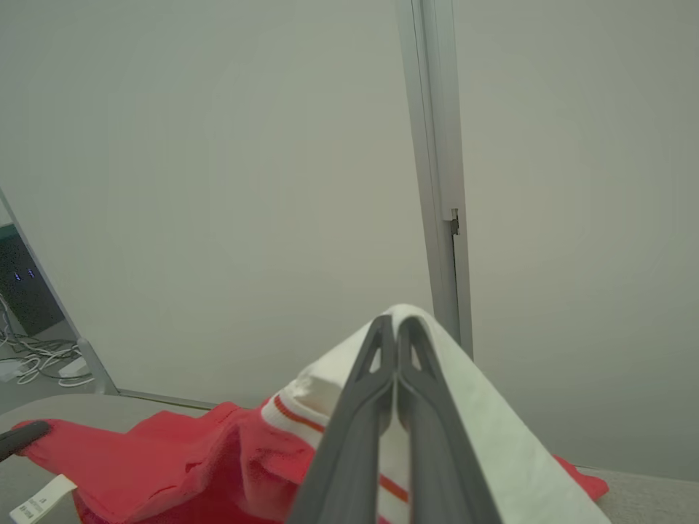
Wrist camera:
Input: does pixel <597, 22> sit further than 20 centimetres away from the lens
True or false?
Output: True.
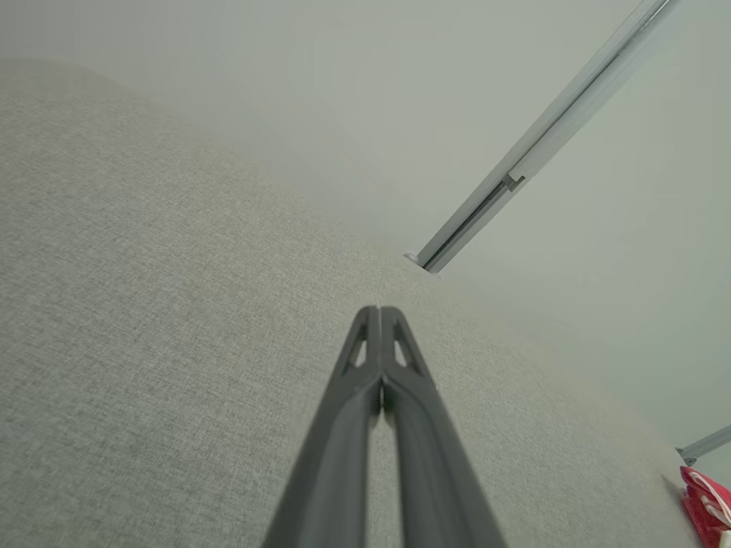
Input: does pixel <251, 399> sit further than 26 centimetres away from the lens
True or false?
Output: False.
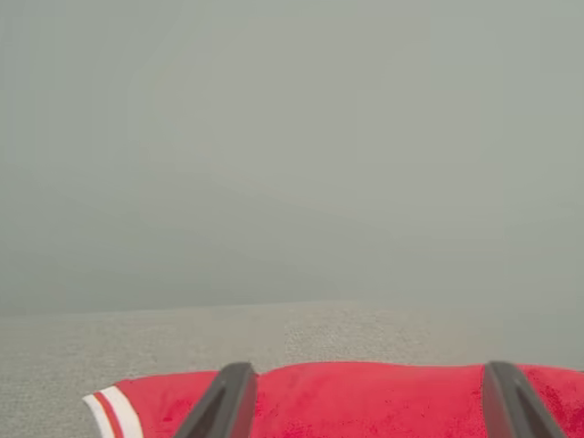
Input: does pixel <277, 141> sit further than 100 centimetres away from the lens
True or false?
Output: False.
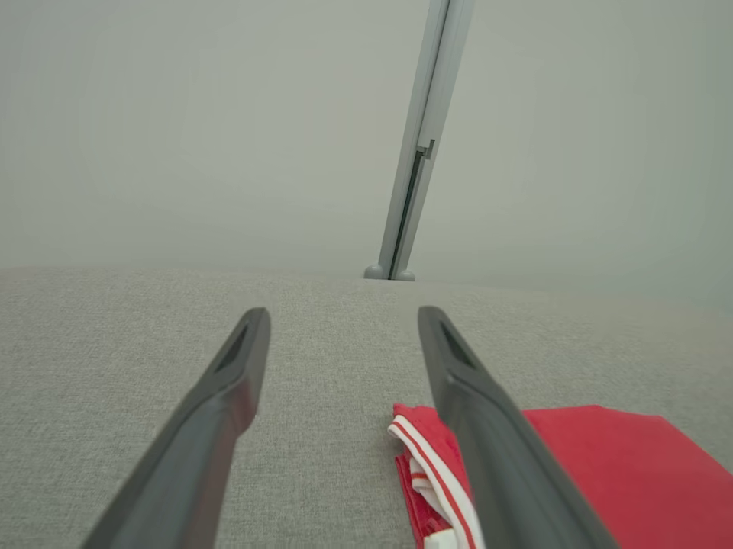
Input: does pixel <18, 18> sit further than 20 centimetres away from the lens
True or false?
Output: True.
